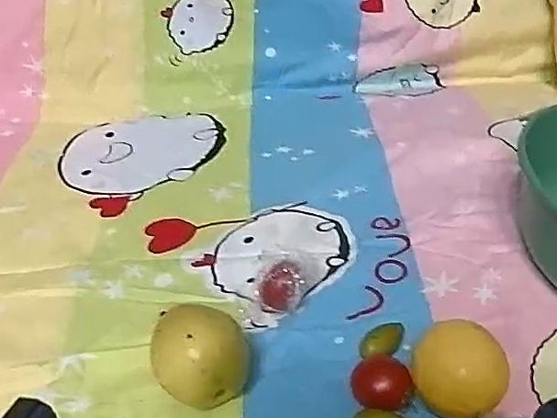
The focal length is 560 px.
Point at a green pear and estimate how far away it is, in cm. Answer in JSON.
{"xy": [200, 356], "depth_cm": 28.8}
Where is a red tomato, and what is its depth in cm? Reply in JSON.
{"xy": [382, 381], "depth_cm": 29.5}
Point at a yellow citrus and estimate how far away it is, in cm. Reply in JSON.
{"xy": [459, 369], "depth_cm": 27.7}
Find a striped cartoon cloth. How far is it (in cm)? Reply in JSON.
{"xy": [81, 83], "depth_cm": 59.6}
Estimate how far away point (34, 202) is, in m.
0.47
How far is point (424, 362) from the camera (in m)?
0.29
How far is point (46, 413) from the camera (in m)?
0.10
